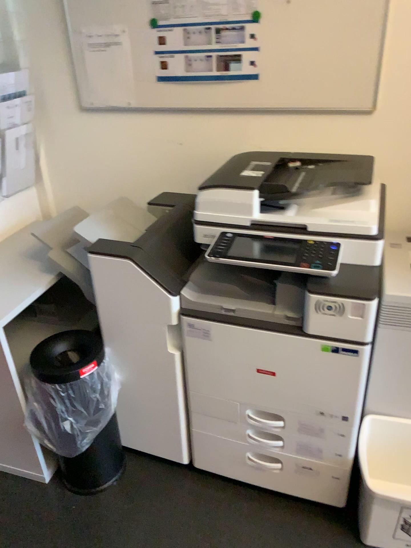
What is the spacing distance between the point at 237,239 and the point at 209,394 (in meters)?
0.56

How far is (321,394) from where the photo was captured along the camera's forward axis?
1407mm

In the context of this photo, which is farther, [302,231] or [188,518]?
[188,518]

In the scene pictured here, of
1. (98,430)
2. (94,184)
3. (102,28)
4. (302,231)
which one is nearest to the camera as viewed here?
(302,231)

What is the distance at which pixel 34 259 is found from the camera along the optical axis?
6.19 feet

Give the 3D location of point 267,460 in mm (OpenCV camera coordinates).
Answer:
(226, 690, 1627)

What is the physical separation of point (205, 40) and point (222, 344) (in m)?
1.11

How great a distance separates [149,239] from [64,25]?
1.01 metres

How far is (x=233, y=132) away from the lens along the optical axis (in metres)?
1.83

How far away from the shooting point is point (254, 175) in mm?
1491

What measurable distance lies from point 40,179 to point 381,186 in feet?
4.92

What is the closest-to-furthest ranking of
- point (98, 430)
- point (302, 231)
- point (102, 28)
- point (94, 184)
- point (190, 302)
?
point (302, 231)
point (190, 302)
point (98, 430)
point (102, 28)
point (94, 184)

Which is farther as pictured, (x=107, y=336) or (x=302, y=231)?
(x=107, y=336)

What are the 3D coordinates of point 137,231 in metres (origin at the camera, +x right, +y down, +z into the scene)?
(-0.25, -0.14, 1.69)

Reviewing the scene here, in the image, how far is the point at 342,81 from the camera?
161 cm

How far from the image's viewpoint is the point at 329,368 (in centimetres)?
135

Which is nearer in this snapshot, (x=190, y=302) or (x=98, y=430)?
(x=190, y=302)

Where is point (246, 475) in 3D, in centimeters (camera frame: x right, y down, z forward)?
(16, 78, 170)

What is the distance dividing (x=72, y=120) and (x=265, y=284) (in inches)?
47.2

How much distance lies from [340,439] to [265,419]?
25cm

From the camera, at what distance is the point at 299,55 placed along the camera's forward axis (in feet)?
5.28

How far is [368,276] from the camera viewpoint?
1253 mm

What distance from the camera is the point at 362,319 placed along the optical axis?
1.24m
